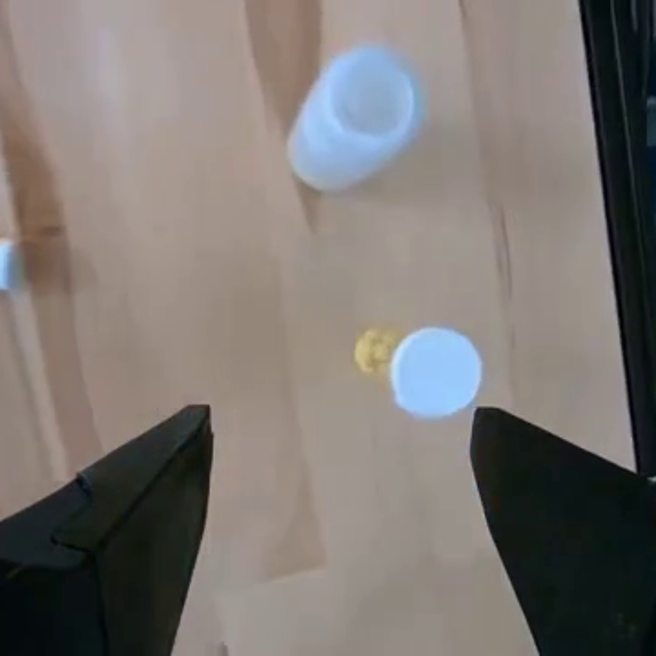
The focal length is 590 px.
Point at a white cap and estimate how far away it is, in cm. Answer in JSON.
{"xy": [436, 365], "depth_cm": 17.2}
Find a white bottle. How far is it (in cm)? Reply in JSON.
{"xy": [363, 110], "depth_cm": 16.4}
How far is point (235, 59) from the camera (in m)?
0.22
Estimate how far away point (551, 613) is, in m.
0.08
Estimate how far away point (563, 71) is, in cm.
24.0
